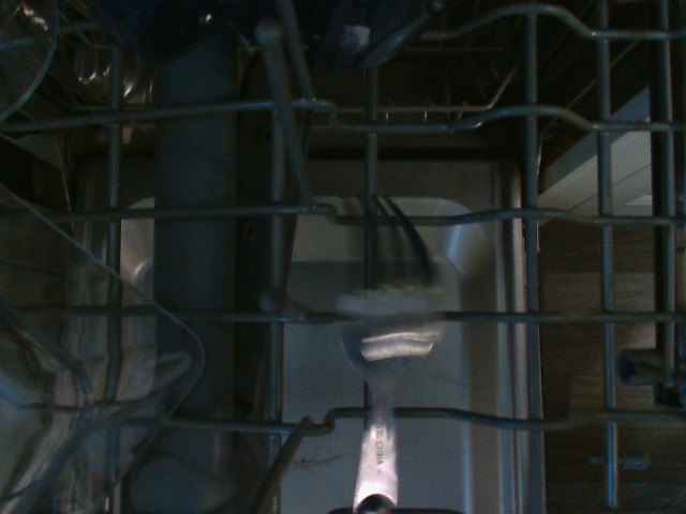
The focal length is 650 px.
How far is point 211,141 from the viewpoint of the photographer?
0.19 m

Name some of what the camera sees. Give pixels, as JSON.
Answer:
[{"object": "fork", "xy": [378, 455]}]

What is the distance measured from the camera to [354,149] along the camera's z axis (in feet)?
1.55
